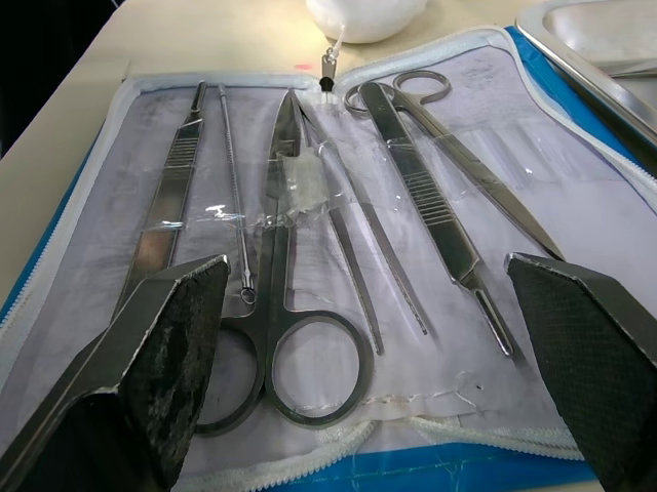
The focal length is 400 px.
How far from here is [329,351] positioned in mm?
92

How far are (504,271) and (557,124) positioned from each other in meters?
0.066

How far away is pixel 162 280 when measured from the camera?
0.267 ft

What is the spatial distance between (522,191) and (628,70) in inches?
3.44

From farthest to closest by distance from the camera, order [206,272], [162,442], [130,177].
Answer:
[130,177] > [206,272] > [162,442]

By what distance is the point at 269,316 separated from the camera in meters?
0.096

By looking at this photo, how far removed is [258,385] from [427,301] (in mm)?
44

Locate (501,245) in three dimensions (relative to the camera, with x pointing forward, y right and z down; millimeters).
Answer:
(105, 45, 1)

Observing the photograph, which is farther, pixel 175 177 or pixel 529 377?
pixel 175 177

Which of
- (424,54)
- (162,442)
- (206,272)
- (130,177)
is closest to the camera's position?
(162,442)

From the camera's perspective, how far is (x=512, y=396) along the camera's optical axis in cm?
8.2

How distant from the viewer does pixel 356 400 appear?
3.30 inches

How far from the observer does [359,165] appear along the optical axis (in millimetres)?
129

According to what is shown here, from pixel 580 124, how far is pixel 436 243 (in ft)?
0.242

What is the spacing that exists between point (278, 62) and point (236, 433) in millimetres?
165

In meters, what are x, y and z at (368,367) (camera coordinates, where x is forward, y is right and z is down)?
(0.089, 0.008, 0.028)

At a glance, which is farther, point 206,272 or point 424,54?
point 424,54

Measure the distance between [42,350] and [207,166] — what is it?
7.0 cm

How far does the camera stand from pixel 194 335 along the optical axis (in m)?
0.080

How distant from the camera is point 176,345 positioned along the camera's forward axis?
71 millimetres

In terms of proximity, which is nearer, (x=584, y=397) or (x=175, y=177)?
(x=584, y=397)

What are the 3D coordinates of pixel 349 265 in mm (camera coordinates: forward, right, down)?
(106, 5, 6)

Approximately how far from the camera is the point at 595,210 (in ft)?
0.356
